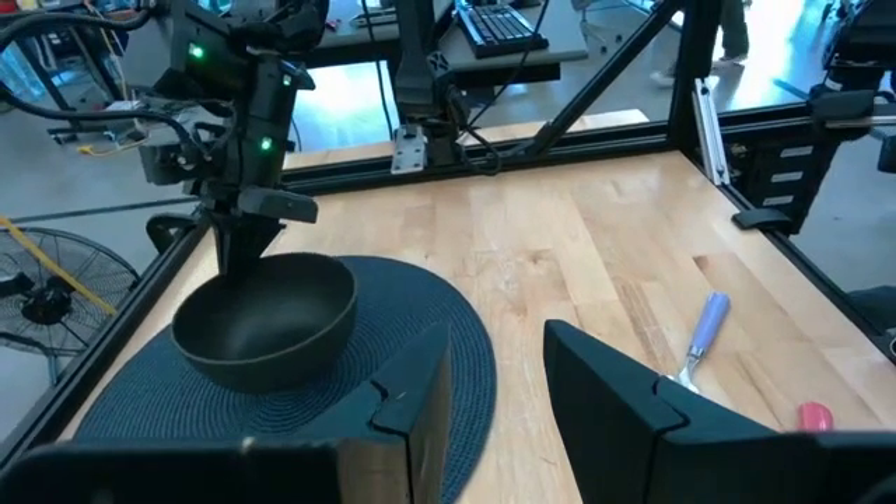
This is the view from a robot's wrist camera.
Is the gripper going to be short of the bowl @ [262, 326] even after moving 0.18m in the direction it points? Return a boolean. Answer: True
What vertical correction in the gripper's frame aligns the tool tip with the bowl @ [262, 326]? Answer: Down: 0.153m
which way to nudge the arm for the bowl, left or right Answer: Left
